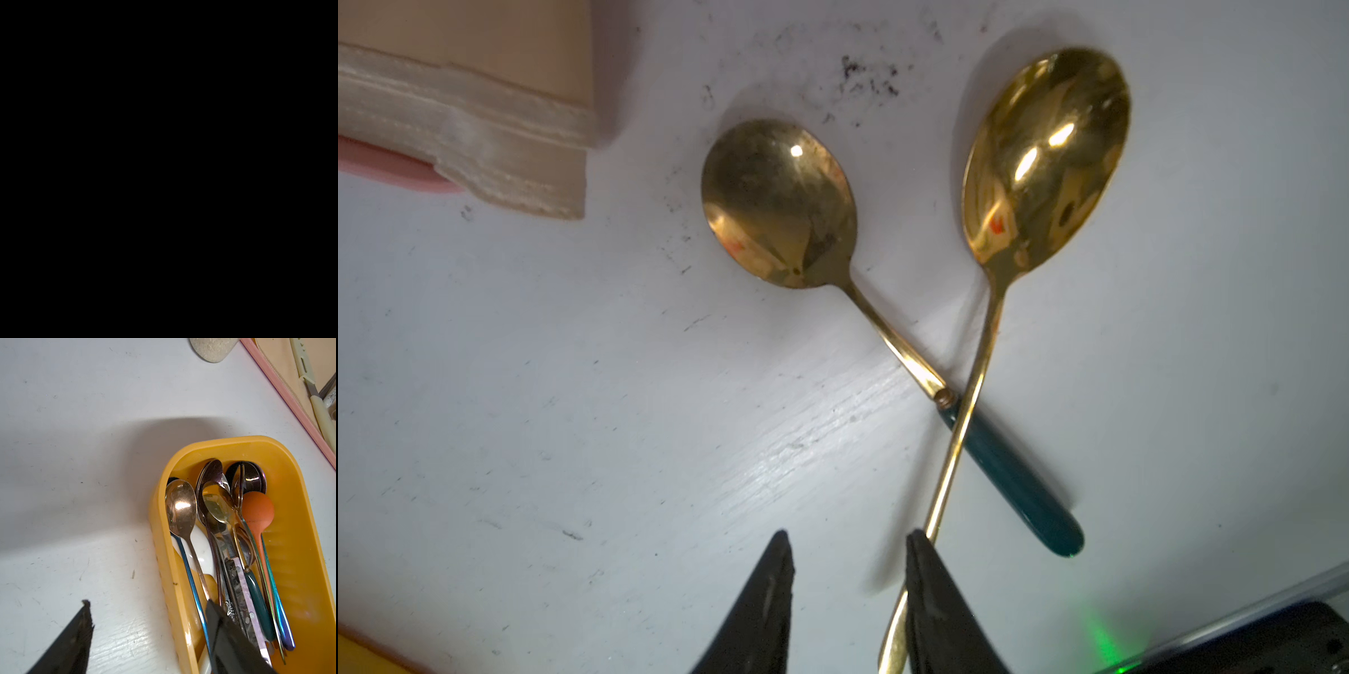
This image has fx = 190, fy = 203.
> the yellow storage box seen at (297, 545) less than 4 in from the end effector fingertips
True or false?
false
